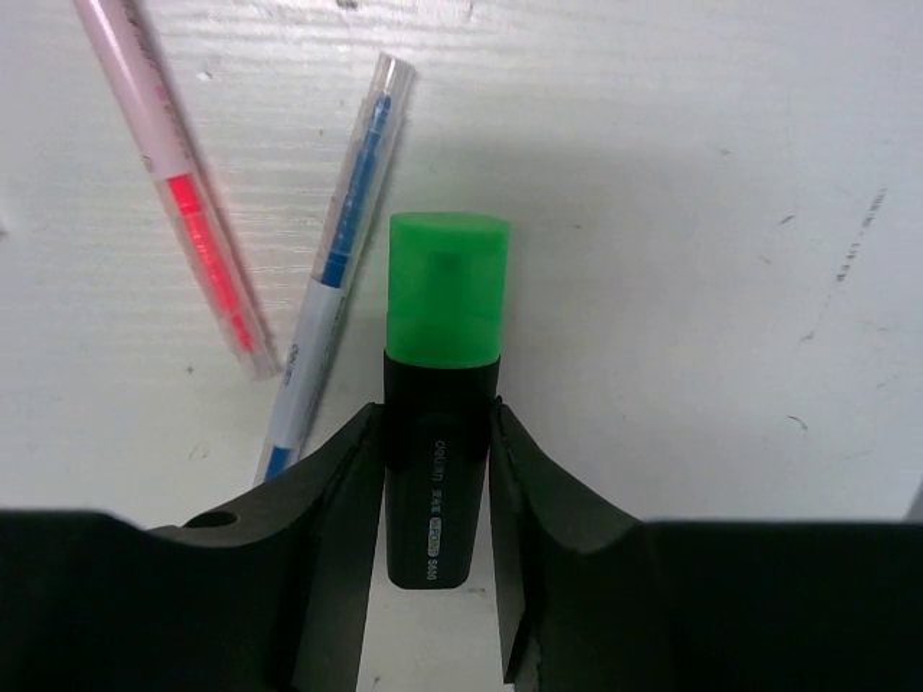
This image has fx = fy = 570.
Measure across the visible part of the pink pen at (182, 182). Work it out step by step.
Physical size ~ 1.1 cm
Opposite edges: (159, 193), (200, 175)
Size in pixels = sqrt((200 - 159)**2 + (193 - 175)**2) = 45 px
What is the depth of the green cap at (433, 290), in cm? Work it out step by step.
Physical size ~ 2.6 cm
Opposite edges: (388, 288), (502, 293)
Size in pixels = sqrt((502 - 388)**2 + (293 - 288)**2) = 114 px
Depth = focal length * physical size / size in pixels = 570 * 2.6 / 114 = 13.0 cm
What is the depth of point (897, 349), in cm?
16.8
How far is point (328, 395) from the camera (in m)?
0.158
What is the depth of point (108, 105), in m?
0.125
